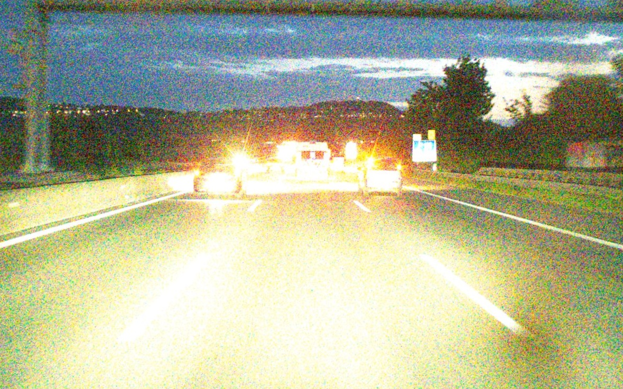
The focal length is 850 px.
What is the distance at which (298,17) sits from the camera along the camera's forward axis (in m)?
23.7

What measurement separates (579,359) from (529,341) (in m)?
0.79

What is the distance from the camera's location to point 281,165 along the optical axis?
79.3 metres

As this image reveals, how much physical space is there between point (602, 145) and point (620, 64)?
433cm

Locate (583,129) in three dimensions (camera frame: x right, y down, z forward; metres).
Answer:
(14.35, -3.29, 44.95)

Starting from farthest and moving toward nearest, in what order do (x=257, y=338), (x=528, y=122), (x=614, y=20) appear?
(x=528, y=122), (x=614, y=20), (x=257, y=338)

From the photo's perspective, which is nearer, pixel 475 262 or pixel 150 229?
pixel 475 262

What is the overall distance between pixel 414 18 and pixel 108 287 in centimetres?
1578

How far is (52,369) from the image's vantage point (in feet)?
20.3

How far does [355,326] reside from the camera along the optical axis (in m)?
7.96

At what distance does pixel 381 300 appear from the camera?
370 inches

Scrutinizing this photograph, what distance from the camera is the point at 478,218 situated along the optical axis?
23232mm

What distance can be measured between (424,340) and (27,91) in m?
18.0

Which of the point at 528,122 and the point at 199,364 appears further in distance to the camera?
the point at 528,122

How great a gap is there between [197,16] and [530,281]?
49.6ft

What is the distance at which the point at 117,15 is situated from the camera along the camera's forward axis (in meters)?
23.5

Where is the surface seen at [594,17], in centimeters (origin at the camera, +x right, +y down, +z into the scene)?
(783, -466, 2342)

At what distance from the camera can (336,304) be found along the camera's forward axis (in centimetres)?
912

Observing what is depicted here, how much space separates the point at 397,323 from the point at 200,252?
21.0ft

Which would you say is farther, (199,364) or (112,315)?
(112,315)

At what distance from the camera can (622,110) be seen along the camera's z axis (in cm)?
4436

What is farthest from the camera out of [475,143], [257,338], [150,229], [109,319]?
[475,143]

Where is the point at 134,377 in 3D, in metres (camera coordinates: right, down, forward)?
(-1.23, 1.21, 6.01)
